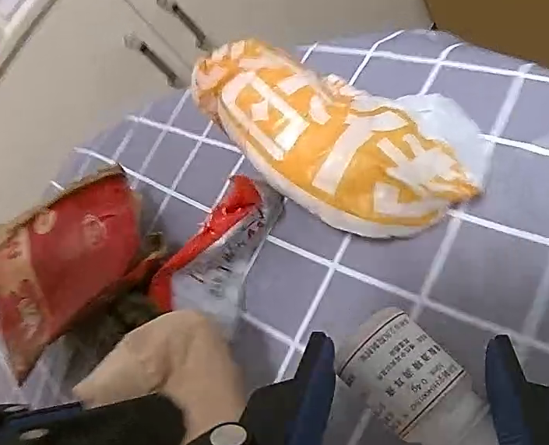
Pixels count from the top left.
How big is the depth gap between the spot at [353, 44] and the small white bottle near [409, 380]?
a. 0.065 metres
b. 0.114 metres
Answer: b.
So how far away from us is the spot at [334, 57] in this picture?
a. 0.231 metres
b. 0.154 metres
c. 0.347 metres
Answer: a.
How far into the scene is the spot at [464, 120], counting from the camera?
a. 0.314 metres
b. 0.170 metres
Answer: b.
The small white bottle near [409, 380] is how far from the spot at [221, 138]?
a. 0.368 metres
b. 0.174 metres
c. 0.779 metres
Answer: b.
